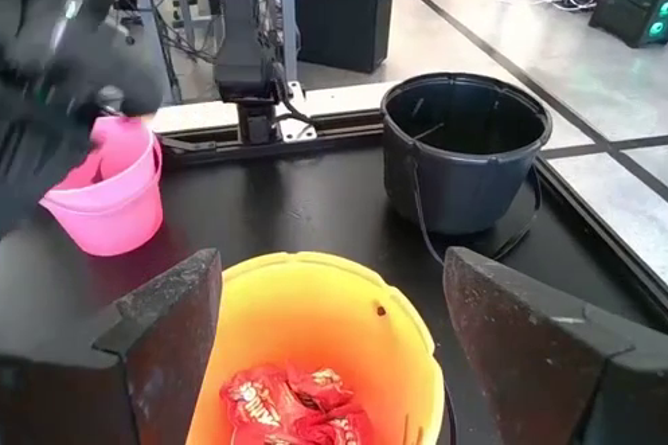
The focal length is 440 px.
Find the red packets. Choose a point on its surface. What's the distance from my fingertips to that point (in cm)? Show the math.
Where the fingertips would meet: at (331, 273), depth ≈ 10.9 cm
Red packets: at (292, 412), depth ≈ 31.9 cm
Ahead = object depth − fingertip depth = 31.9 − 10.9 = 21.0 cm
Right of the fingertips ≈ -0.9 cm
Down from the fingertips ≈ 13.8 cm
Distance = √(ahead² + right² + down²) = √(21.0² + (-0.9)² + 13.8²) = 25.1 cm
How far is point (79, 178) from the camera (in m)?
0.557
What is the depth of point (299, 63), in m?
2.810
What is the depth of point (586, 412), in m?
0.063
